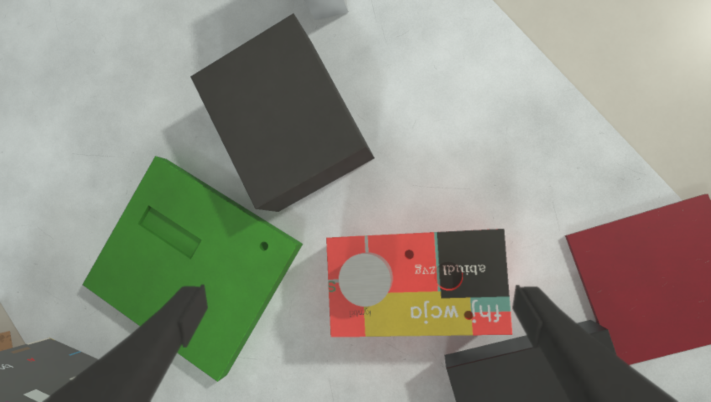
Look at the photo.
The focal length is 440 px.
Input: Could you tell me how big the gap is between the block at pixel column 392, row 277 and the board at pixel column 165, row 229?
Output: Approximately 1.0in
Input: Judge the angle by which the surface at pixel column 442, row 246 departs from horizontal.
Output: Approximately 0 deg
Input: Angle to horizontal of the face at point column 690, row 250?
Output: Approximately 0 deg
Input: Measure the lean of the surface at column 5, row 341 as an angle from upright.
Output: Approximately 0 deg
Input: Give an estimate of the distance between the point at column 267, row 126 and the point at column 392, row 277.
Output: Approximately 4.4in
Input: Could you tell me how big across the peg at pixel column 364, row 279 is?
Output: Approximately 1.1in
